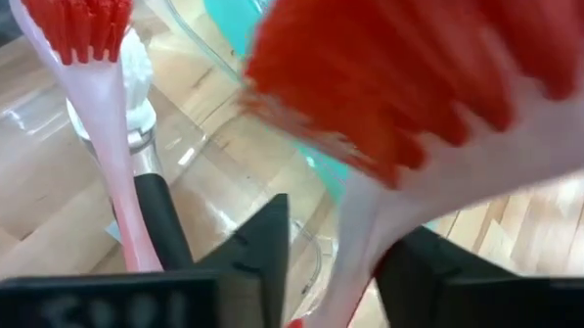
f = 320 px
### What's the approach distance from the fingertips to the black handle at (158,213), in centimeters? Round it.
5 cm

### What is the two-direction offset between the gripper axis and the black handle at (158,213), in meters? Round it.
0.09 m to the left, 0.03 m down

